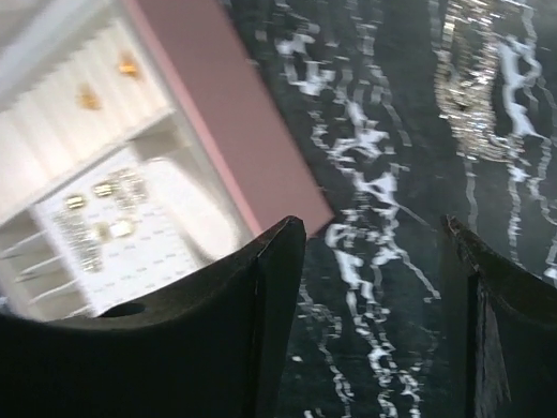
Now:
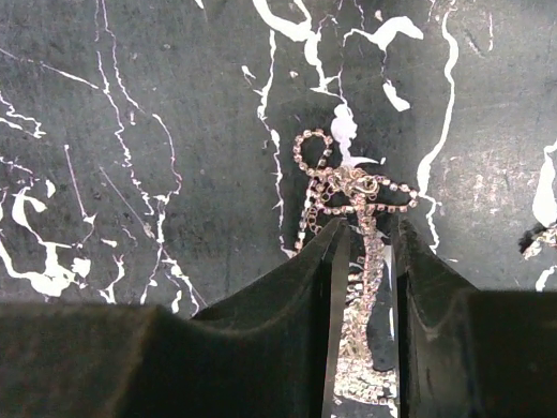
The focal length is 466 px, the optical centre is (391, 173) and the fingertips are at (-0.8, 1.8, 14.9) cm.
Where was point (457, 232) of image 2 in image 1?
[548, 27]
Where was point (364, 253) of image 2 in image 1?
[485, 48]
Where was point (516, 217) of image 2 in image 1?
out of view
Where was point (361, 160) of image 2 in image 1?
out of view
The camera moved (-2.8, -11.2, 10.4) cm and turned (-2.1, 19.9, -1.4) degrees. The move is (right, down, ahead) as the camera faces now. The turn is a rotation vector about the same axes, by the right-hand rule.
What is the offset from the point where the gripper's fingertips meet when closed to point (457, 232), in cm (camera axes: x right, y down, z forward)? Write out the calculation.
In image 1: (548, 27)
Lens distortion: small
Without the rotation = (548, 27) rotated by (2.1, -19.9, 1.4) degrees = (385, 18)
Disparity in y = 18 - 232 = -214 px
Pixels from centre = 18 - 173 = -155 px
Depth = (focal length · move down - pixels from centre · move ahead) / disparity = (466 · (-11.2) - (-155) · 10.4) / (-214) = (-5219.2 - (-1612)) / (-214) = -3607.2 / (-214) = 16.9 cm
Right of the camera = (x - centre x) · depth / focal length = (457 - 391) · 16.9 / 466 = 2.4 cm
Down from the camera = (y - centre y) · depth / focal length = (232 - 173) · 16.9 / 466 = 2.1 cm
From the fingertips = (right, down, depth) - fingertips = (2.4, 2.1, 16.9) - (-0.8, 1.8, 14.9) = (3.2, 0.3, 2.0) cm
Between the fingers? maybe
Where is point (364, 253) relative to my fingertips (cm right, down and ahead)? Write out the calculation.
In image 1: (485, 48)
Lens distortion: small
Without the rotation = (485, 48) rotated by (2.1, -19.9, 1.4) degrees = (325, 31)
Disparity in y = 31 - 253 = -222 px
Pixels from centre = 31 - 173 = -142 px
Depth = (focal length · move down - pixels from centre · move ahead) / disparity = (466 · (-11.2) - (-142) · 10.4) / (-222) = (-5219.2 - (-1476.8)) / (-222) = -3742.4 / (-222) = 16.9 cm
Right of the camera = (x - centre x) · depth / focal length = (364 - 391) · 16.9 / 466 = -1.0 cm
Down from the camera = (y - centre y) · depth / focal length = (253 - 173) · 16.9 / 466 = 2.9 cm
From the fingertips = (right, down, depth) - fingertips = (-1.0, 2.9, 16.9) - (-0.8, 1.8, 14.9) = (-0.2, 1.1, 2.0) cm
Between the fingers? no
